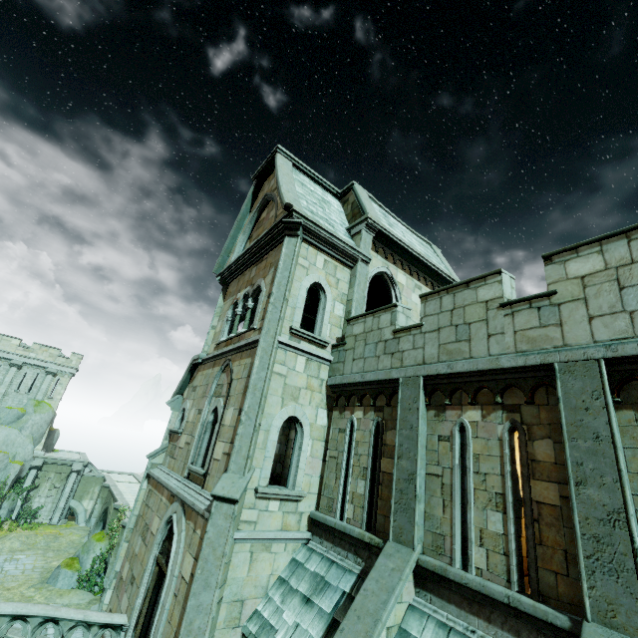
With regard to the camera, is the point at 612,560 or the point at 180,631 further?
the point at 180,631

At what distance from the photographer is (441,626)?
523 centimetres

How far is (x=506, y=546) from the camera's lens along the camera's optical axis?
512 cm

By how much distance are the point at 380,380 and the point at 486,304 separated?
3118 mm

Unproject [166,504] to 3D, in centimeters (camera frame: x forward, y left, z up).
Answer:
(1018, 485, -593)

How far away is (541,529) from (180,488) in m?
9.20

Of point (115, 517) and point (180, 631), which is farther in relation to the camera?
point (115, 517)

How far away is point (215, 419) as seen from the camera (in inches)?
422

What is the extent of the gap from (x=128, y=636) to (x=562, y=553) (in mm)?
10940

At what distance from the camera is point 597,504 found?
14.1ft

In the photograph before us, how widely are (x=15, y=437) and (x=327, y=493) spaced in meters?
38.6

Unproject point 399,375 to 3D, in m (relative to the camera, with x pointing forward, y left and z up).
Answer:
(7.79, -1.96, -1.38)

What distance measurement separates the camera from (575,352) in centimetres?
511

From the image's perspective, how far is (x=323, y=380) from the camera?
1000cm

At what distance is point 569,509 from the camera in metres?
4.69

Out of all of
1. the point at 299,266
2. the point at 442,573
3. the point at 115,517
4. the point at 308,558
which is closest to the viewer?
the point at 442,573

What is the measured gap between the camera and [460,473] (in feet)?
20.1

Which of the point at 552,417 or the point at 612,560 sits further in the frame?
the point at 552,417

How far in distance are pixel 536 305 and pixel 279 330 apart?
6182 millimetres

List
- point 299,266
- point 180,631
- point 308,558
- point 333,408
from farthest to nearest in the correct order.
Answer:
point 299,266
point 333,408
point 308,558
point 180,631

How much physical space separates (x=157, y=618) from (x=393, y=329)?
916cm

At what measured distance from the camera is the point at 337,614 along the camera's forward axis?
6273mm

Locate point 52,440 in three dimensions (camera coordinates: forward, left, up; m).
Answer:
(37.16, 31.06, -14.11)
